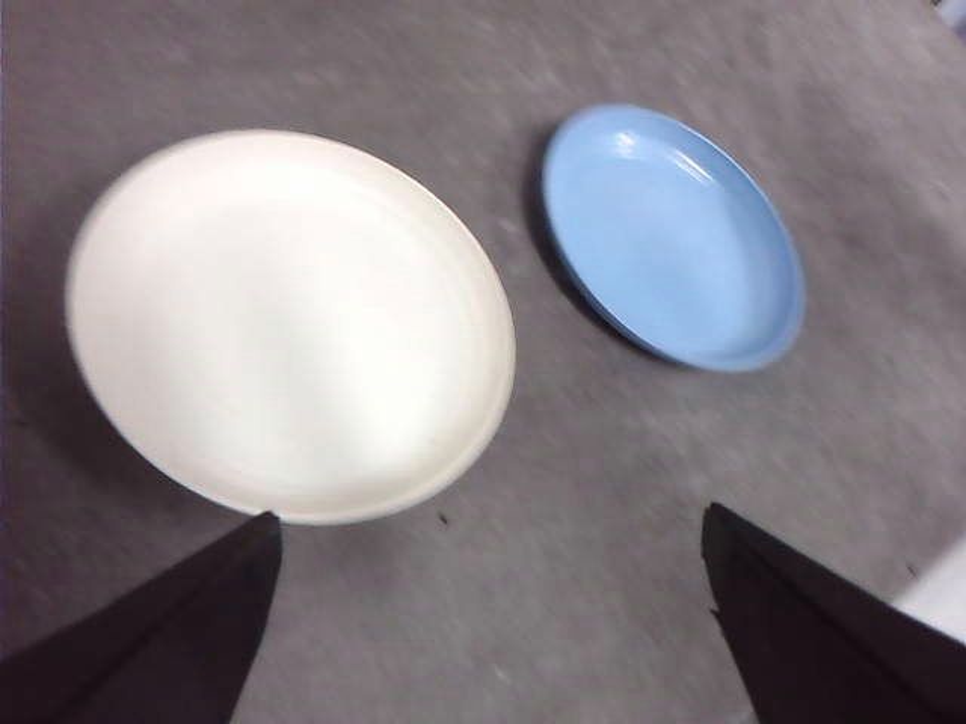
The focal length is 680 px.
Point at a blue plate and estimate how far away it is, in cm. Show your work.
Pixel: (675, 245)
Opposite edges: (570, 119), (771, 360)
Apparent size = √((771 − 570)² + (360 − 119)²) = 314 px
Physical size ≈ 20.8 cm
Depth = focal length × physical size / apparent size = 680 × 20.8 / 314 = 45.0 cm
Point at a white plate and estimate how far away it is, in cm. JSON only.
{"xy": [290, 323], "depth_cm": 34.0}
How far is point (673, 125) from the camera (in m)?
0.512
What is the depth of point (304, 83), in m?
0.414
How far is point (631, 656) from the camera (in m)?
0.347
